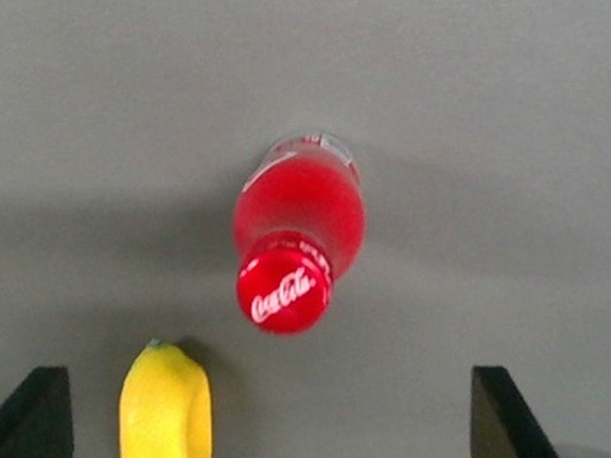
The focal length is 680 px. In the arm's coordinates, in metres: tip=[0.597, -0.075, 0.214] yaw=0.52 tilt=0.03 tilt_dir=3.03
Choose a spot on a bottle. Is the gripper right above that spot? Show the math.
Bottle: at (300, 208)
Where the gripper would land: (275, 321)
Gap right in the picture ~ 0.006 m
Gap up in the picture ~ 0.024 m
Picture right, in the arm's axes = (cos(yaw), sin(yaw)) = (cos(0.52), sin(0.52)) = (0.868, 0.497)
Picture up, in the arm's axes = (-sin(yaw), cos(yaw)) = (-0.497, 0.868)
Move = gap right * picture right + gap up * picture up = 0.006 * (0.868, 0.497) + 0.024 * (-0.497, 0.868) = (-0.007, 0.024) m
Goal = tip + move = (0.597, -0.075) + (-0.007, 0.024) = (0.590, -0.051) m
Length of the move = sqrt((-0.007)**2 + 0.024**2) = 0.025 m
Lined up (within 0.02 m)? 0.025 >= 0.02, so no
